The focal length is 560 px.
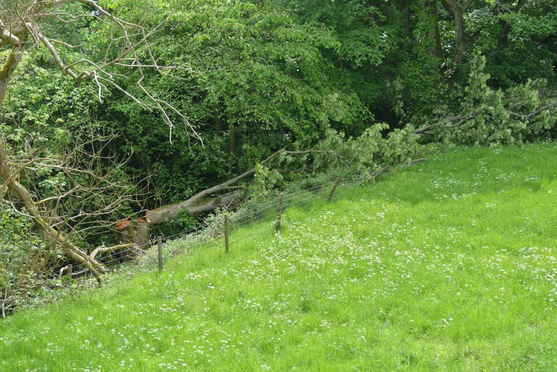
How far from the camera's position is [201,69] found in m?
23.4

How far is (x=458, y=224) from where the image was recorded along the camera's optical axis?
17.8 meters

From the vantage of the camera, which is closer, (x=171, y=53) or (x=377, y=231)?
(x=377, y=231)

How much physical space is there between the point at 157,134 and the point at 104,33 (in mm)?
6397

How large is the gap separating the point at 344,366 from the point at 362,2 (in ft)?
75.6

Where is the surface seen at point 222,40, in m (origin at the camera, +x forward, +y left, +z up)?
(24.22, 2.43, 6.35)

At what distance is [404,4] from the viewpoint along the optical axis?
30375 millimetres

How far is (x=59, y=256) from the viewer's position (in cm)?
1516

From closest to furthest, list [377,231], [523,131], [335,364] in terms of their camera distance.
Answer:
[335,364] → [377,231] → [523,131]

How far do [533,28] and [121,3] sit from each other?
1851cm

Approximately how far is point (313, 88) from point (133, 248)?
11.0 meters

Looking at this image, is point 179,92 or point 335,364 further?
point 179,92

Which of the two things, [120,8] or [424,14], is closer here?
[120,8]

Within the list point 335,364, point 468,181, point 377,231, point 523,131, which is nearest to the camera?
point 335,364

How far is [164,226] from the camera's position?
953 inches

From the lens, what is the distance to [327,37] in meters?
24.7

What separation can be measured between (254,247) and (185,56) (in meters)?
10.1

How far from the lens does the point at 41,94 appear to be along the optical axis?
21.5 m

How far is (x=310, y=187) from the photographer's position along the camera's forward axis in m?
22.3

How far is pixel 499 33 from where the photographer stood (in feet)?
93.7

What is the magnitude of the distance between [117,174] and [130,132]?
378 cm

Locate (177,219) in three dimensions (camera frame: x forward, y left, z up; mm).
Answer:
(23422, 4238, -1416)

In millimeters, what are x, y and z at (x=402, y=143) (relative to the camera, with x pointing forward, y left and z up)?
(24047, -5343, 1823)
